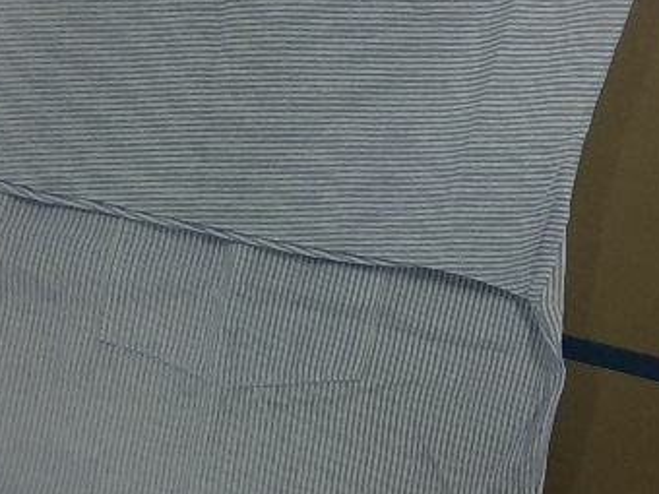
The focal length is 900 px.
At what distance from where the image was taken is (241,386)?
1.237 feet

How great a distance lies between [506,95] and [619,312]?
0.337ft

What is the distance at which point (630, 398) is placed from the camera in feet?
1.233

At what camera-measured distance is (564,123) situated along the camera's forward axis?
1.179 ft

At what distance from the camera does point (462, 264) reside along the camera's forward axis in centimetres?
36.6

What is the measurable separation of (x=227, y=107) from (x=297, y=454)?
14.7 centimetres

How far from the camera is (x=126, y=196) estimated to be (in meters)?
0.376

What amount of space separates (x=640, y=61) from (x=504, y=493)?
0.190m

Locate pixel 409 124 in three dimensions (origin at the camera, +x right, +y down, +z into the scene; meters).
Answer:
(0.034, -0.051, 0.370)

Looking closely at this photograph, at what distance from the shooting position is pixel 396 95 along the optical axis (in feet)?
1.214

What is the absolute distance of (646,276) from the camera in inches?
14.66

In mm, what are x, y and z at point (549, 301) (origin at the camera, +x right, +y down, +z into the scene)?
(89, 22, 363)

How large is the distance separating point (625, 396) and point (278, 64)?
20.1cm

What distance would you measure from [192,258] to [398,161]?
94 mm

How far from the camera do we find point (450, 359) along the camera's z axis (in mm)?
378

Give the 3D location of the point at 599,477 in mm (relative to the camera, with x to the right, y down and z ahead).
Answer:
(113, 96, 378)

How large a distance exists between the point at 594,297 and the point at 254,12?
186mm

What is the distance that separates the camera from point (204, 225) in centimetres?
37.6
